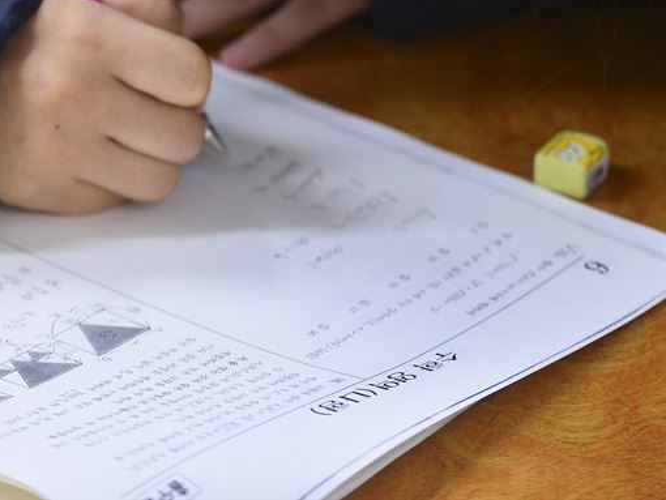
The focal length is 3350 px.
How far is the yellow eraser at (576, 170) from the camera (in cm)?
118.7
